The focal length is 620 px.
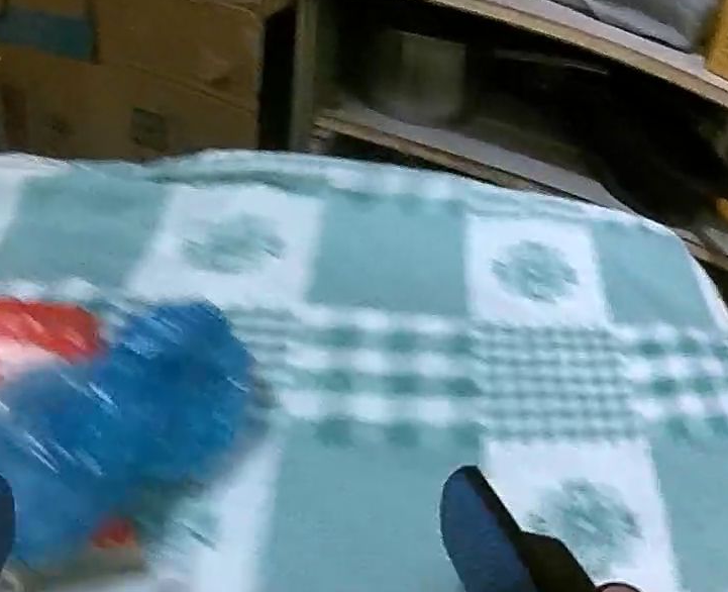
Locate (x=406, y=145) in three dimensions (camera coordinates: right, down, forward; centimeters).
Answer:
(5.6, -18.2, 74.8)

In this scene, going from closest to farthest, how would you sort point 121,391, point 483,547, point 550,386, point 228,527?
point 483,547 → point 121,391 → point 228,527 → point 550,386

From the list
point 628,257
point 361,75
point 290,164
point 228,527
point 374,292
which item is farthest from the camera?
point 361,75

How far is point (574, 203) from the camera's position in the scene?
0.372 metres

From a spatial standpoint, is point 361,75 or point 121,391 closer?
point 121,391

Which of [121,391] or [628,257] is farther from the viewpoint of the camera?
[628,257]

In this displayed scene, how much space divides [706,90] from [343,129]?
17.05 inches

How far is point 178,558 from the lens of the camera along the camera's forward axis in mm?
176

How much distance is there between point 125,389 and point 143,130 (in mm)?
523

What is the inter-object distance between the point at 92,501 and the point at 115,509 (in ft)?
0.036

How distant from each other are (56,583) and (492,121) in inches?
30.76

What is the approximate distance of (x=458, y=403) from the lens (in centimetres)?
24.9

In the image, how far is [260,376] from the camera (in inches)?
9.50

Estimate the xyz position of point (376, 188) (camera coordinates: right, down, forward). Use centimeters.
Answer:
(0.8, -5.9, 34.0)

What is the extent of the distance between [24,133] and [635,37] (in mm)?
736

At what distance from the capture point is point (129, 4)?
21.57 inches

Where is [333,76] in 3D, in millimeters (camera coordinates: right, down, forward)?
(-30, -273, 745)

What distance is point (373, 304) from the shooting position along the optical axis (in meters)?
0.285

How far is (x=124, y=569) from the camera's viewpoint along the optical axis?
0.168 m

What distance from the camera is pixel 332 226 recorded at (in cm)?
31.8

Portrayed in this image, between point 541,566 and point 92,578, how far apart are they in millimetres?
141

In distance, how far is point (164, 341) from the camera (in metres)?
0.188

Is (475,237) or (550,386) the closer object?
(550,386)
